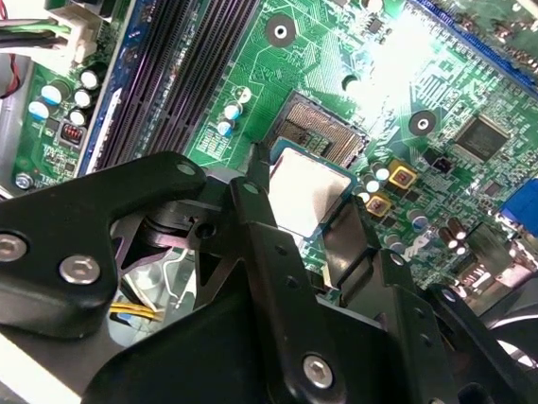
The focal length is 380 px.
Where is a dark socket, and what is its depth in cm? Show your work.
Position in the image: (319, 131)
Opposite edges: (278, 115), (355, 160)
Apparent span = sqrt((355 - 278)**2 + (160 - 115)**2) = 89 px
True span ~ 4.2 cm
Depth = focal length * true span / apparent span = 380 * 4.2 / 89 = 17.9 cm
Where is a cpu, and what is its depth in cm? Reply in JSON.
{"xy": [306, 189], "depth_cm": 15.0}
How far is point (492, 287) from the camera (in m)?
0.21
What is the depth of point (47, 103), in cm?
15.4
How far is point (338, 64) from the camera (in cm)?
15.5
